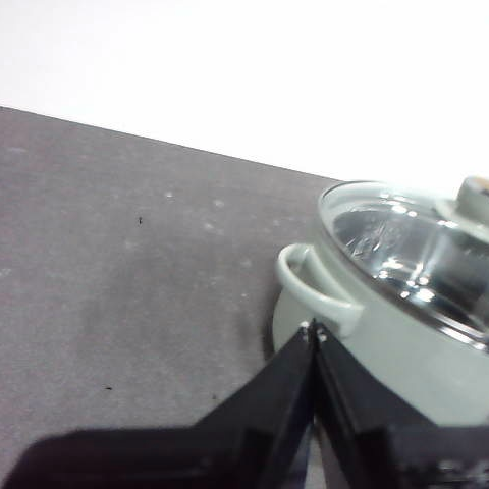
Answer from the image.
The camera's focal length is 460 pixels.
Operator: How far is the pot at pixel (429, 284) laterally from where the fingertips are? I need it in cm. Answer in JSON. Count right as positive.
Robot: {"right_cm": 11.3}
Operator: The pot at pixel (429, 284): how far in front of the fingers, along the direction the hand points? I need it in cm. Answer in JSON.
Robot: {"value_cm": 29.3}
